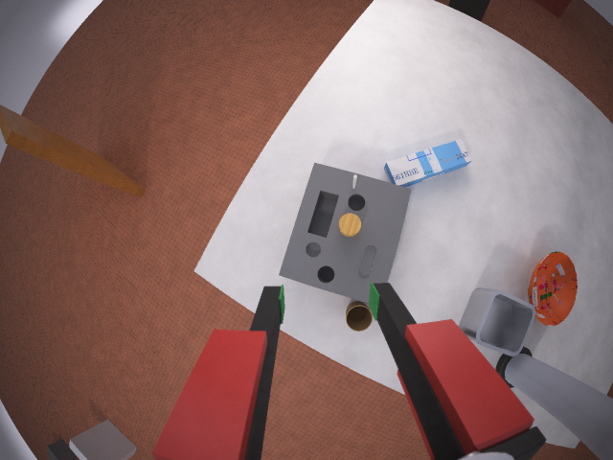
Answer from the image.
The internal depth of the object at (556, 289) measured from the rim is 5 centimetres.
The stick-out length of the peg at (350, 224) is 2 centimetres.
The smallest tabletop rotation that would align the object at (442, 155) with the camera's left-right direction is 19 degrees.
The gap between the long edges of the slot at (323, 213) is 3 centimetres.
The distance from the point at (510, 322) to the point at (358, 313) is 31 centimetres.
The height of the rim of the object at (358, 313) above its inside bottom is 6 centimetres.
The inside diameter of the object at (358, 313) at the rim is 4 centimetres.
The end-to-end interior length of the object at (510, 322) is 10 centimetres.
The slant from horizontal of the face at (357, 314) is 1 degree.
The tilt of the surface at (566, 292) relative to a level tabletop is 58 degrees.
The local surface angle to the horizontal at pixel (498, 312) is 0 degrees.
